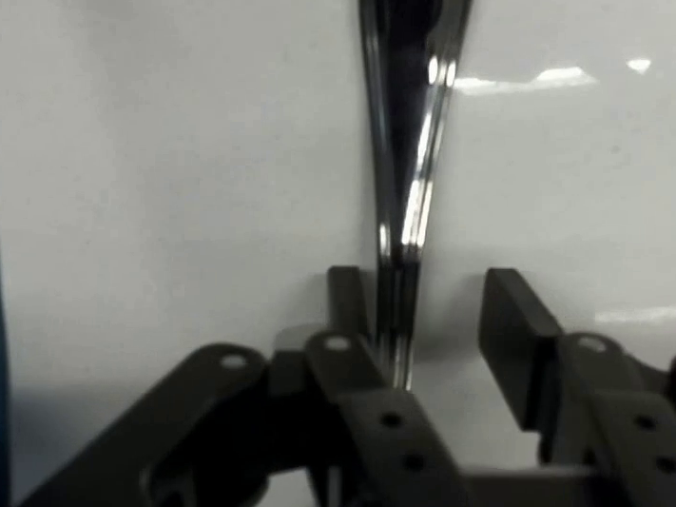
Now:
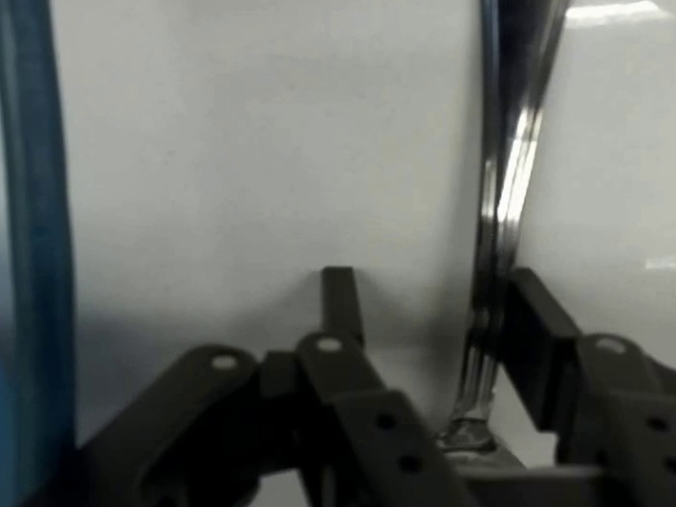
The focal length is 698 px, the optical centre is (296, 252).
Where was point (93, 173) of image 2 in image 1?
[14, 260]
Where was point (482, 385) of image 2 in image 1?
hidden
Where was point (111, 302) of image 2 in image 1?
[34, 383]
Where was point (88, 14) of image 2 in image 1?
[7, 114]
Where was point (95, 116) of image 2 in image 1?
[15, 207]
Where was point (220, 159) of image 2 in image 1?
[135, 244]
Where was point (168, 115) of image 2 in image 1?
[85, 205]
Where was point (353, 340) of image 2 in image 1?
on the gripper
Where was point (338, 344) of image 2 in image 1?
on the gripper
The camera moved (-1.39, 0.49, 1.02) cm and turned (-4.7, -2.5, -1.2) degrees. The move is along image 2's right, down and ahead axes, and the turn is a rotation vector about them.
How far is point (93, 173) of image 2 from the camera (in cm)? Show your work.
In image 1: (14, 260)
Lens distortion: small
Corrected for the turn = (14, 260) rotated by (4.7, 2.5, 1.2) degrees = (49, 197)
Shift in x = 49 − 93 = -44 px
Pixels from centre = 49 − 296 = -247 px
Depth = (focal length × move right − pixels from centre × move ahead) ÷ shift = (698 × (-1.39) − (-247) × 1.02) ÷ (-44) = (-970.22 − (-251.94)) ÷ (-44) = -718.28 ÷ (-44) = 16.3 cm
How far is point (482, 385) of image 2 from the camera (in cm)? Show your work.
In image 1: hidden, so can't triangulate
Estimated depth ≈ 18.0 cm
